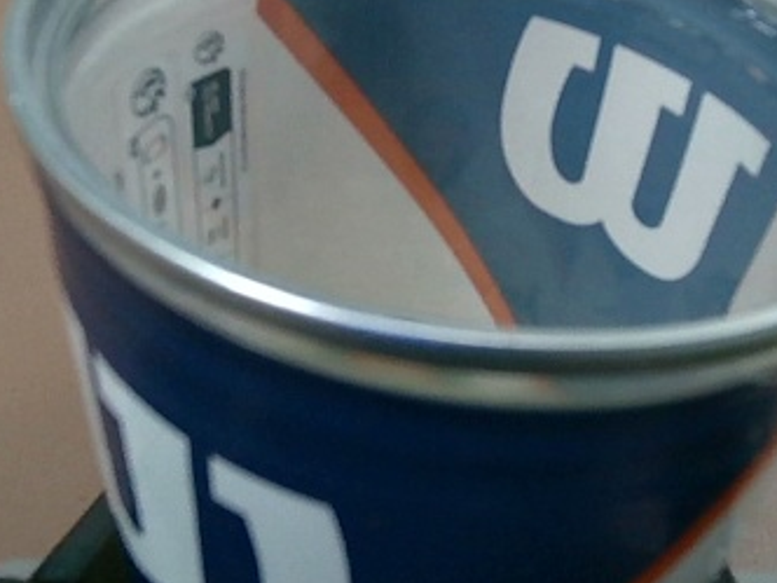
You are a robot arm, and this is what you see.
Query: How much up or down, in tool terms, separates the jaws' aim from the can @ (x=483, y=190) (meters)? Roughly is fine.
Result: Up 0.06 meters
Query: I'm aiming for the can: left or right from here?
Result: Right
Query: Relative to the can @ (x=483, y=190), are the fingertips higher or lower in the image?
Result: Lower
